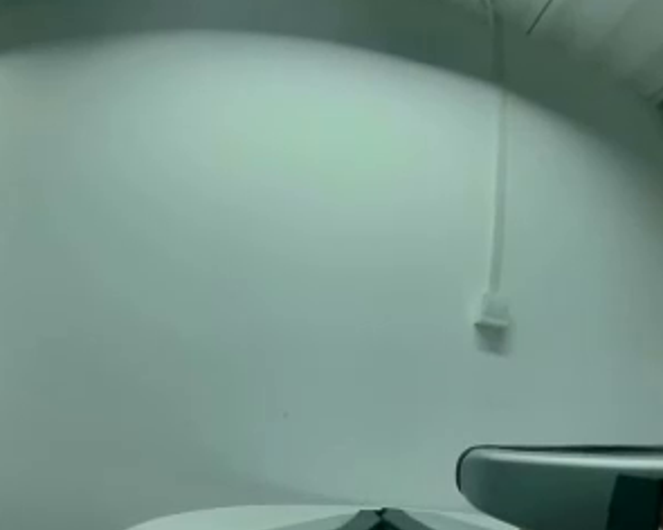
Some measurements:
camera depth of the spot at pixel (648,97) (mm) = 1270
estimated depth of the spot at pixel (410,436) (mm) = 797
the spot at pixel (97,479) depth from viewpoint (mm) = 741
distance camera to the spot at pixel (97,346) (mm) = 848
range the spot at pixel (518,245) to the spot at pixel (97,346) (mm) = 1260
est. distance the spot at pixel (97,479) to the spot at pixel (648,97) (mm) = 2731
